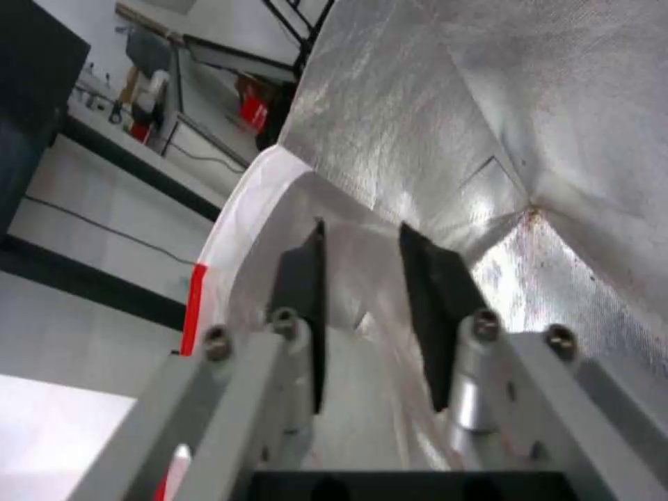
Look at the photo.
estimated depth of the surface at (125, 191): 118.0 cm
camera-to-surface at (167, 245) distance: 117.1 cm
measured depth of the surface at (107, 42): 202.6 cm
the surface at (273, 78) to the surface at (29, 319) depth separation: 200.4 cm
